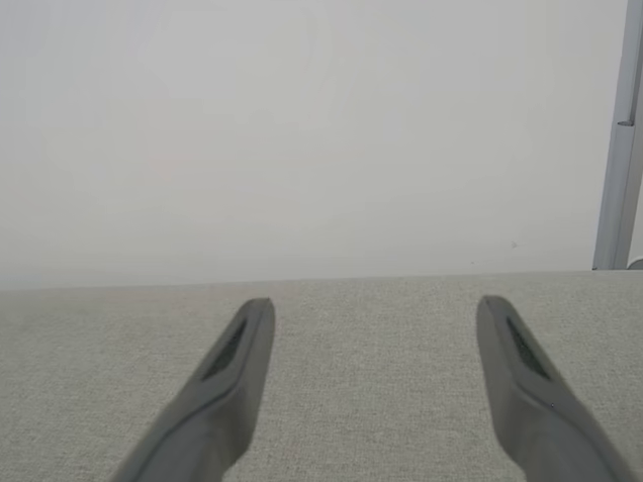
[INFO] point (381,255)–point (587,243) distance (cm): 26.8
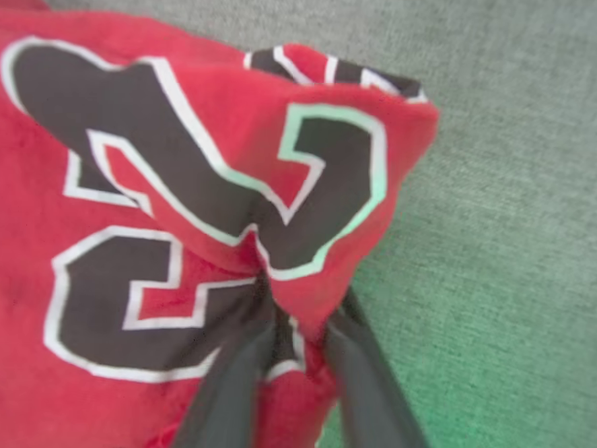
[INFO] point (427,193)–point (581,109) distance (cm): 4.4
